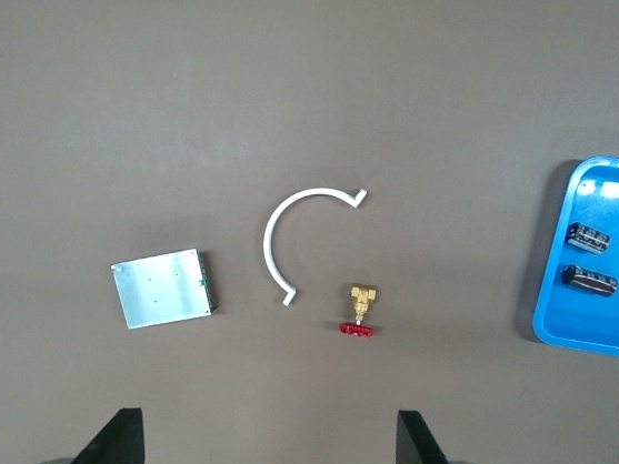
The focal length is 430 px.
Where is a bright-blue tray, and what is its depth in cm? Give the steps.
Location: (608, 189)
Endpoints: (591, 159), (591, 350)
Size in the image = 350 − 159 = 191 px
True size ≈ 26.2 cm
Depth = focal length × true size ÷ size in the image = 430 × 26.2 ÷ 191 = 59.0 cm
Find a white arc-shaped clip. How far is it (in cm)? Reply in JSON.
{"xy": [353, 200], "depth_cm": 59.6}
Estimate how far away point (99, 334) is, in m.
0.678
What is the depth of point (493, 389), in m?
0.651
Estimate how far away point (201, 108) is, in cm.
60.9
